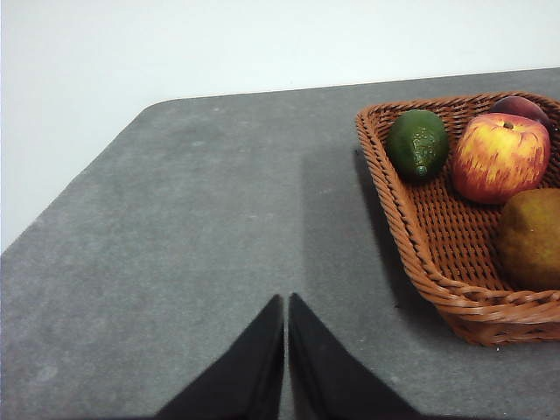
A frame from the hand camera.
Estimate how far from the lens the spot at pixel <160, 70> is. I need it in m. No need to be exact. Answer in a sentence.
The z-distance from the camera to the spot at pixel <160, 70> is 0.69 meters.
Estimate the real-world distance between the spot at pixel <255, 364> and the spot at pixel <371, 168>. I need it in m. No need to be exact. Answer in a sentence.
In the real scene, the spot at pixel <255, 364> and the spot at pixel <371, 168> are separated by 0.25 meters, point to point.
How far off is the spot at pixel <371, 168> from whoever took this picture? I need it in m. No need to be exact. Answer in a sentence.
Measured from the camera, the spot at pixel <371, 168> is 0.31 meters away.
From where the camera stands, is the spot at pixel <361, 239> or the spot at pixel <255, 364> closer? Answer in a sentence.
In the depth comparison of the spot at pixel <361, 239> and the spot at pixel <255, 364>, the closer one is the spot at pixel <255, 364>.
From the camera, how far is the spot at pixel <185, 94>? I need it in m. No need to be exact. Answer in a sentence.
From the lens, the spot at pixel <185, 94> is about 0.71 meters away.
